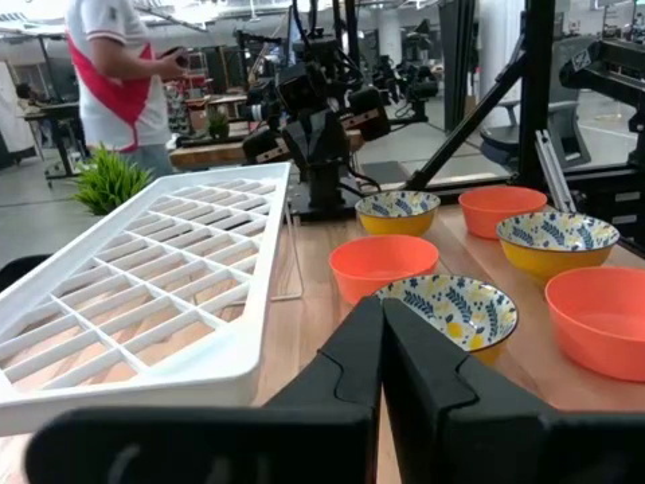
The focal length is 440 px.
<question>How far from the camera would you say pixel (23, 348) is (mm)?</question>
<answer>About 200 mm.</answer>
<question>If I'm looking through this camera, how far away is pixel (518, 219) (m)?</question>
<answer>About 0.572 m.</answer>
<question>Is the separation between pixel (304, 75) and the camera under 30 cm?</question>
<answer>No.</answer>
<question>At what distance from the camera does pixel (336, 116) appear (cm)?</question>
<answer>About 57.5 cm.</answer>
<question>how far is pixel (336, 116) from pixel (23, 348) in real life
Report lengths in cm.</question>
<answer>About 45.8 cm.</answer>
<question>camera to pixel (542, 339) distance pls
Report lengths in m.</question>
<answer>About 0.377 m.</answer>
